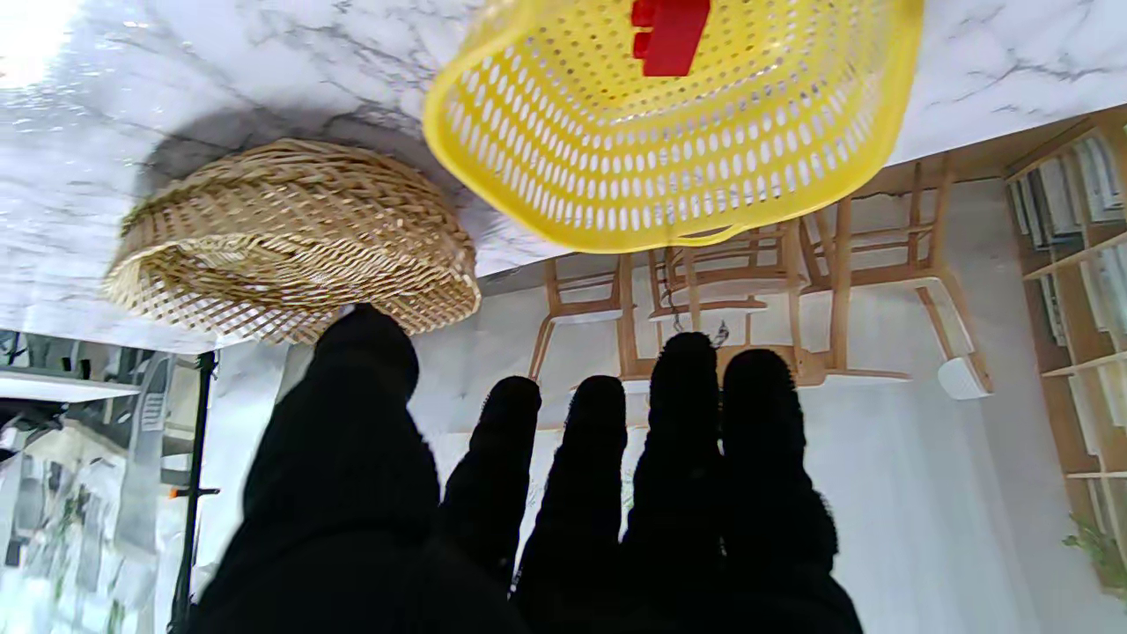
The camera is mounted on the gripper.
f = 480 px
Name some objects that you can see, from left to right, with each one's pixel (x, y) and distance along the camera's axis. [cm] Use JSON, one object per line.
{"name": "woven wicker basket", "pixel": [167, 278], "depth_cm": 40.9}
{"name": "wooden chair", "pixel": [608, 309], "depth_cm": 73.0}
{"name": "yellow plastic basket", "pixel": [784, 109], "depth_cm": 23.4}
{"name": "wooden chair", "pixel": [924, 270], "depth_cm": 58.8}
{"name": "wooden bookshelf", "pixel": [1079, 337], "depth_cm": 52.5}

